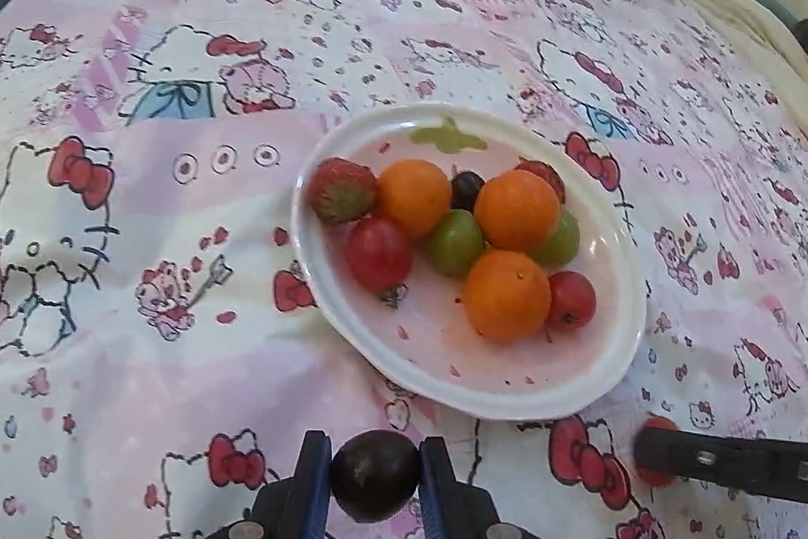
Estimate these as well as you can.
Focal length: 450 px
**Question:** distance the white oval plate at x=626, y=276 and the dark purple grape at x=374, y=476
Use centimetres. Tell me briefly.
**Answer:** Approximately 20.5 cm.

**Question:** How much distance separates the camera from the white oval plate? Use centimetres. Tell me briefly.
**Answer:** Close to 23.3 cm.

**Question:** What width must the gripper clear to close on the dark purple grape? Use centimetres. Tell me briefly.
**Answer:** I'd say 2.5 cm.

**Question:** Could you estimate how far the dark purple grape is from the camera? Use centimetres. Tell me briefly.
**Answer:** I'd say 10.9 cm.

